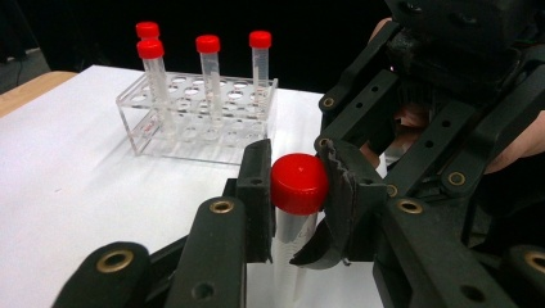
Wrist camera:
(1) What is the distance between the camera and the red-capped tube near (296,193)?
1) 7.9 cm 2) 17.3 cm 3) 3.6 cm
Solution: 1
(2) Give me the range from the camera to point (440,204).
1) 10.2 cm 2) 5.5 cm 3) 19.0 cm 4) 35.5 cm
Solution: 1
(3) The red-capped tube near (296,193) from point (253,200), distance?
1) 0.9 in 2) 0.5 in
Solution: 2
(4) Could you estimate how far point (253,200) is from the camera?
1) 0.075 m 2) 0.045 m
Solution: 1
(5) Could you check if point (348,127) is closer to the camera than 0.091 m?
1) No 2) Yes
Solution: 1
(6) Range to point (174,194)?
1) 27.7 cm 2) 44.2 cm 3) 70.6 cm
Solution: 1
